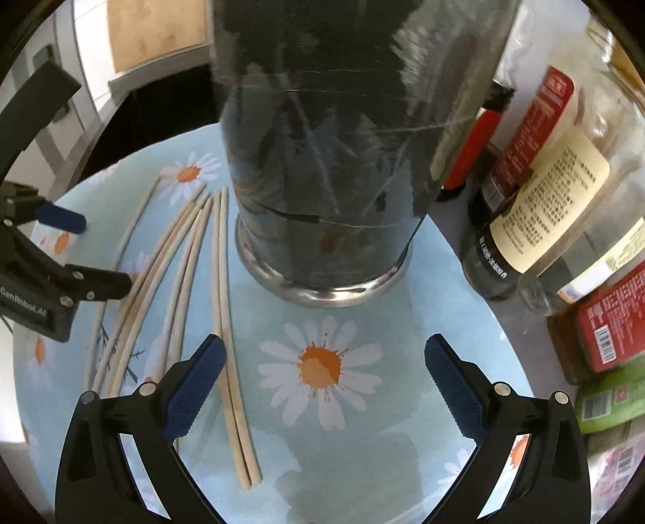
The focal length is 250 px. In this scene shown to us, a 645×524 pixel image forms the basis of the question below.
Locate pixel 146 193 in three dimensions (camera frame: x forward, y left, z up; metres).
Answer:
(0.169, 0.153, 0.065)

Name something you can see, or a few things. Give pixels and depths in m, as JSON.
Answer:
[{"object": "holder", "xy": [322, 141], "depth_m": 0.057}]

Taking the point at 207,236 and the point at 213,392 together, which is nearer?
the point at 213,392

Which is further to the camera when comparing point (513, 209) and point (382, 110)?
point (513, 209)

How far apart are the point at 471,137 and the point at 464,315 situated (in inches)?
4.69

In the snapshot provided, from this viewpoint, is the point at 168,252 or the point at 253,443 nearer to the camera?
the point at 253,443

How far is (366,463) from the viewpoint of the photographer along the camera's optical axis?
0.096 metres

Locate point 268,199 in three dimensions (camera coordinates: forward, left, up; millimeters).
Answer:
(84, 19, 24)

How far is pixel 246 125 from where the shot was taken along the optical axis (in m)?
0.060

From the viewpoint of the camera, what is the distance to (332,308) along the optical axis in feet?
0.450

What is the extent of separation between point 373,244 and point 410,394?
0.275 ft

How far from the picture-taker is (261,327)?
12.8 centimetres

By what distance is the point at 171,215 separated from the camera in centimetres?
15.9

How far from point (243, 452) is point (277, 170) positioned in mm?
126

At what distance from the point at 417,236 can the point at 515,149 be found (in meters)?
0.103

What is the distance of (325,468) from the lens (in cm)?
9.3

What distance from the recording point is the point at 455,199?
7.62 inches

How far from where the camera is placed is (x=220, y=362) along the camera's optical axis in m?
0.109
